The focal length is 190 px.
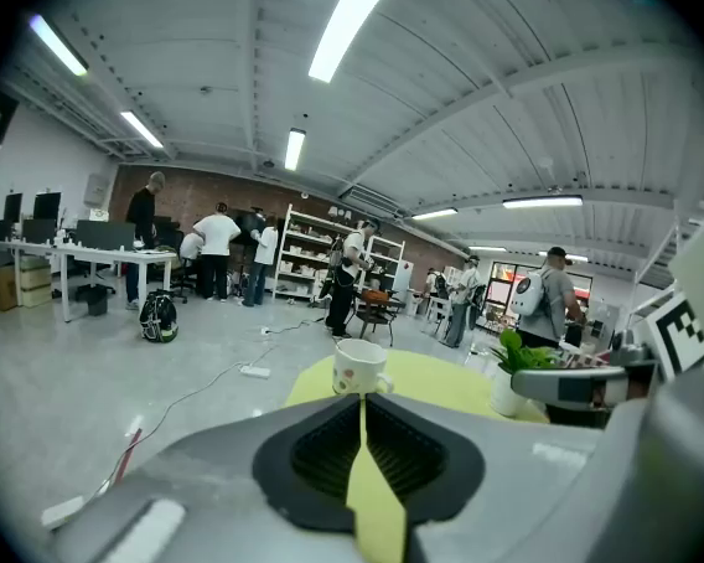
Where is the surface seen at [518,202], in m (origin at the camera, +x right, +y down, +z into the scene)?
(2.456, -1.225, 2.134)

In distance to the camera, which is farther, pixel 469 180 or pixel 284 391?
pixel 469 180

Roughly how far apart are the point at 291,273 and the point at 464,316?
339.7cm

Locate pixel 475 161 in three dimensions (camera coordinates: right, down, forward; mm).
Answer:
(1722, -1732, 2141)

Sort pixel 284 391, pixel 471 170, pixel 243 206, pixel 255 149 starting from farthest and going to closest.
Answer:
1. pixel 243 206
2. pixel 255 149
3. pixel 471 170
4. pixel 284 391

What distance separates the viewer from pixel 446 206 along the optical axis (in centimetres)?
361.9

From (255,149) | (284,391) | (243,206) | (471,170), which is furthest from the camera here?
(243,206)

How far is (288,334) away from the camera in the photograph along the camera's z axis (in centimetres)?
222.4

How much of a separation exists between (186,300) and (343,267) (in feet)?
8.002

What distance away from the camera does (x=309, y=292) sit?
4.023 metres

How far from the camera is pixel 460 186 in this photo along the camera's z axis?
295.2 cm

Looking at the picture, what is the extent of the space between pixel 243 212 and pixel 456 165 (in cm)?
409.0

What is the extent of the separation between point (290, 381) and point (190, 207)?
4582 mm

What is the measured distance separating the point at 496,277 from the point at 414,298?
279.9 cm

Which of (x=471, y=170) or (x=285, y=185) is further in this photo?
(x=285, y=185)

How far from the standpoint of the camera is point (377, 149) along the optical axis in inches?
103.94

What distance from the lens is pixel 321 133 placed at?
2.487 meters

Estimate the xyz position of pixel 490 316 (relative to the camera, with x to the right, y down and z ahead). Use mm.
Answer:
(4209, 1017, 4845)

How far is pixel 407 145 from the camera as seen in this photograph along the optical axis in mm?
2135

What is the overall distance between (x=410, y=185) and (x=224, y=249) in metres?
3.617

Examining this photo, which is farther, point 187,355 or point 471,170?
point 471,170

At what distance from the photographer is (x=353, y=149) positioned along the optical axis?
2781 millimetres

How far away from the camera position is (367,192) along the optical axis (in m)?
4.009
